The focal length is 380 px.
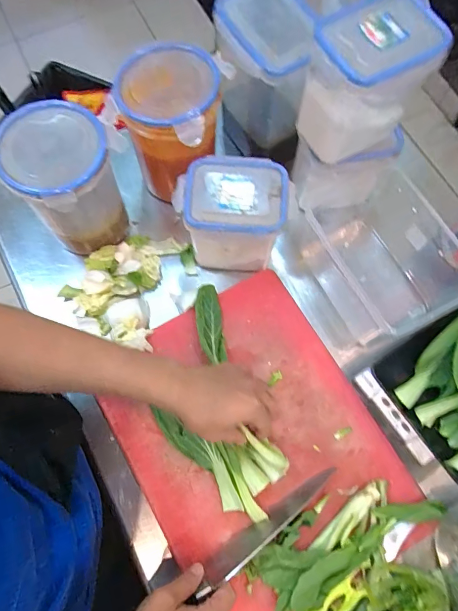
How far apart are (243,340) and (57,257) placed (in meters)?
0.319

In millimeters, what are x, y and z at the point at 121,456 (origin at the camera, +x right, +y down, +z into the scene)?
(-141, 198, 485)

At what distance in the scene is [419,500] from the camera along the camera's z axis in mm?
454

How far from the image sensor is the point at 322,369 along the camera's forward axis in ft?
1.690

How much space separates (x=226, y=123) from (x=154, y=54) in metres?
0.207

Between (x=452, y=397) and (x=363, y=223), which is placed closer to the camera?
(x=452, y=397)

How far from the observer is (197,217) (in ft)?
1.572

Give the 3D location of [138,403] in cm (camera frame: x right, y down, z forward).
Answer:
(-12.0, 13.1, 49.7)

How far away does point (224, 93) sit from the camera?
62.9 cm

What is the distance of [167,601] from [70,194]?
438 millimetres

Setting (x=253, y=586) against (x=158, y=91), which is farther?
(x=158, y=91)

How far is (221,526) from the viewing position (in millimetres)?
445

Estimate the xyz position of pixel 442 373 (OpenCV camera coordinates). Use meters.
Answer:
(0.256, 0.082, 0.457)

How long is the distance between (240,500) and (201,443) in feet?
0.269

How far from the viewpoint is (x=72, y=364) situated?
13.84 inches

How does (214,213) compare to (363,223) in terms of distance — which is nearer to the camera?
(214,213)

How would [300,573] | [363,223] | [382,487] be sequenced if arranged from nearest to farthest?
[300,573]
[382,487]
[363,223]

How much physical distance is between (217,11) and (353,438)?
21.96 inches

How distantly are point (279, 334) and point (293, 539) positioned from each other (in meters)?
0.255

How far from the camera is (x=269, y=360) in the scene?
0.522 m

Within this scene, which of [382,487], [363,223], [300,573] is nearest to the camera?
[300,573]

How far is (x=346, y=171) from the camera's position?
525 millimetres

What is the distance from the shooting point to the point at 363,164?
522 mm
